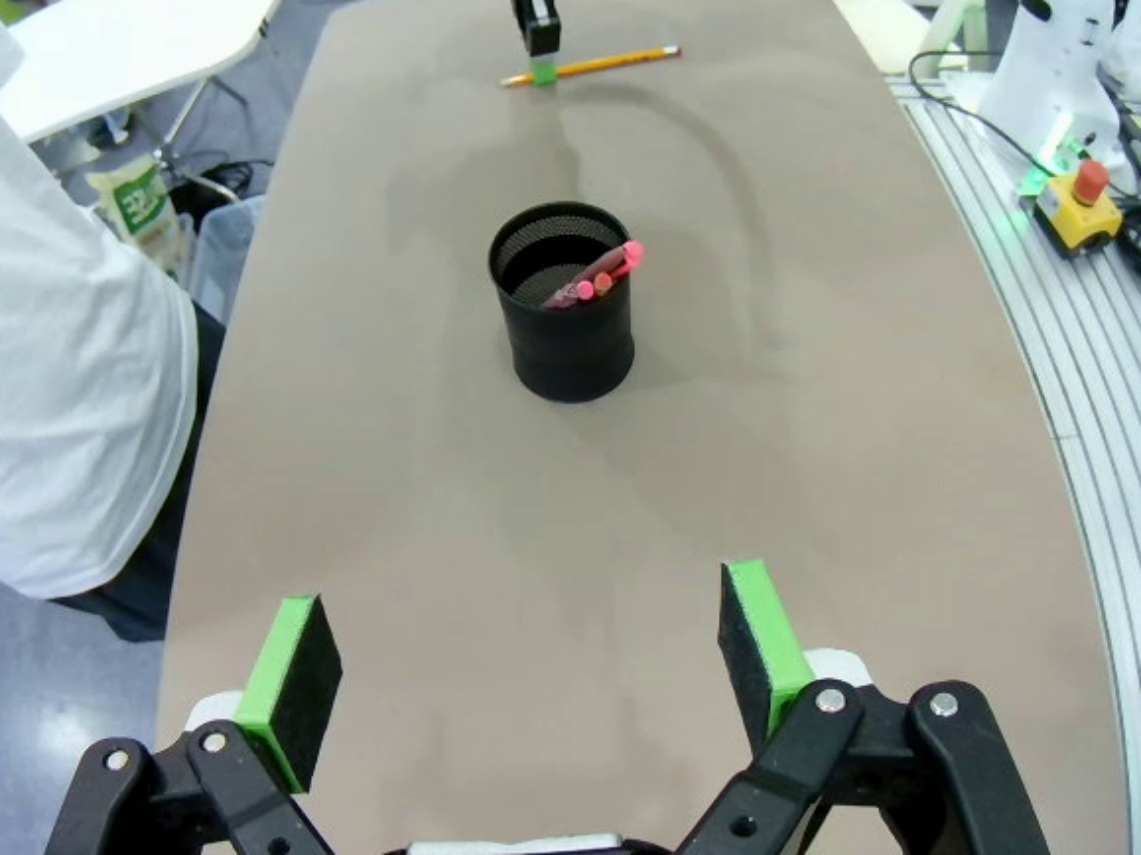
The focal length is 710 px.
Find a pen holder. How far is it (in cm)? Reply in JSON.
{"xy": [574, 353], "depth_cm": 41.9}
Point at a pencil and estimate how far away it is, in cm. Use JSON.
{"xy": [674, 48], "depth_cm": 63.6}
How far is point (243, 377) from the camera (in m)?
0.517
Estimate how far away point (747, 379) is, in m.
0.450
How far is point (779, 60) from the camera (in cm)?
61.9
